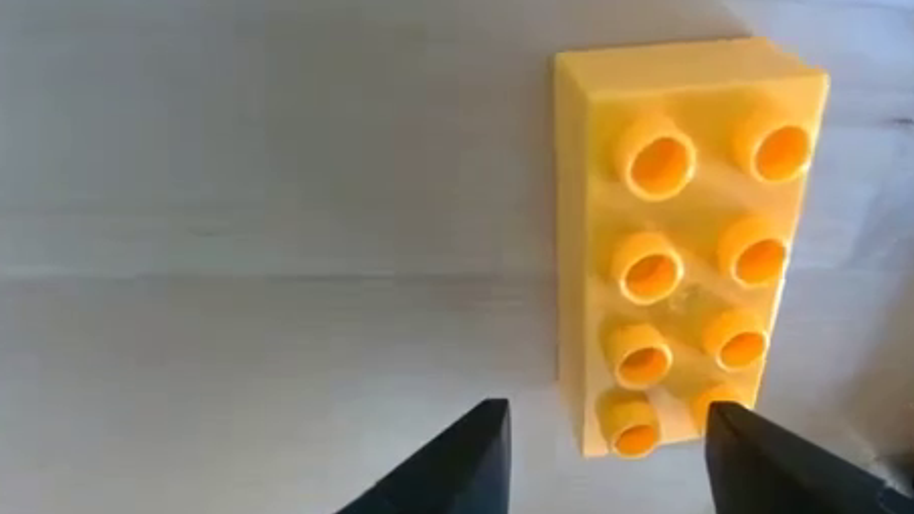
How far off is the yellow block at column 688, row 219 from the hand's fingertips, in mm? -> The gap is 37 mm.
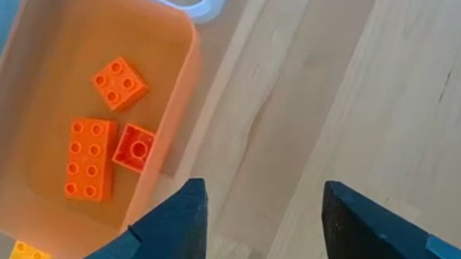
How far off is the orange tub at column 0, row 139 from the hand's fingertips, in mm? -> The gap is 277 mm.
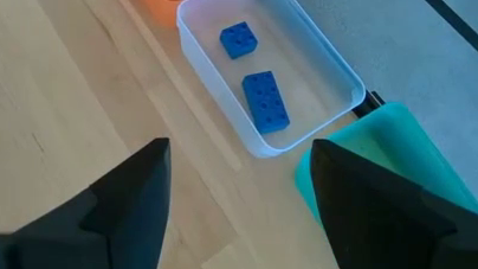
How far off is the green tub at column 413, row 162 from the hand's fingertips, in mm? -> The gap is 372 mm.
